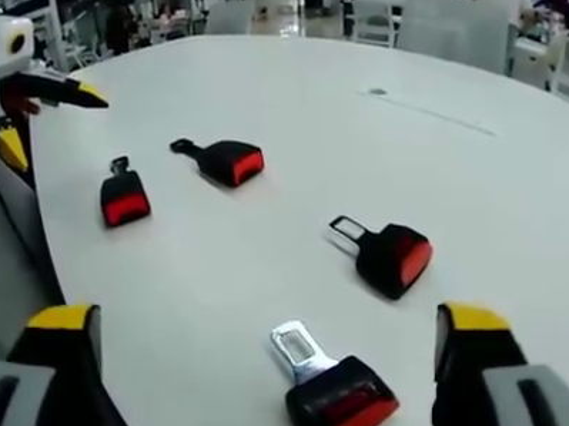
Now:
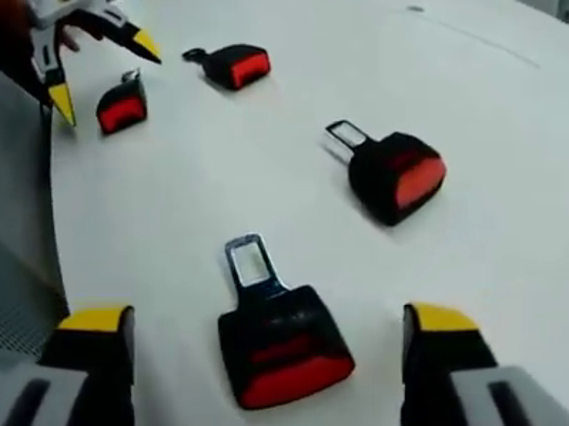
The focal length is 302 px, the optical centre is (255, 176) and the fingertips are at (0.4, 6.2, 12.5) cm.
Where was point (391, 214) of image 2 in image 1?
[397, 291]
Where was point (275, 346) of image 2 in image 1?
[341, 403]
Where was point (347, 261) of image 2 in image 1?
[368, 332]
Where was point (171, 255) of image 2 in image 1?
[217, 346]
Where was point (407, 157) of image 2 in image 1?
[405, 245]
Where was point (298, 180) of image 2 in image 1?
[313, 271]
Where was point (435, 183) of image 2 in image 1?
[426, 260]
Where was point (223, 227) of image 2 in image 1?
[258, 317]
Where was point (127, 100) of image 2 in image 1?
[130, 195]
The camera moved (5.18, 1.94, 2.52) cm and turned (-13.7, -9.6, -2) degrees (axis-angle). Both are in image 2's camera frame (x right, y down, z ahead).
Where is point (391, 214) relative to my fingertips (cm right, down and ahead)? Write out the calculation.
Same point in image 1: (397, 291)
Lens distortion: too large to triangulate
Depth ≈ 15.5 cm
Right of the camera ≈ 7.6 cm
Down from the camera ≈ 2.1 cm
From the fingertips = (right, down, depth) - fingertips = (7.6, 2.1, 15.5) - (0.4, 6.2, 12.5) = (7.2, -4.1, 3.0) cm
Is that point where the fingertips would close? no
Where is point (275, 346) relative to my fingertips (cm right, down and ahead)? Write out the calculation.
Same point in image 1: (341, 403)
Lens distortion: too large to triangulate
Depth ≈ 10.3 cm
Right of the camera ≈ 0.8 cm
Down from the camera ≈ 6.6 cm
From the fingertips = (right, down, depth) - fingertips = (0.8, 6.6, 10.3) - (0.4, 6.2, 12.5) = (0.4, 0.4, -2.2) cm
Is that point where the fingertips would close? yes
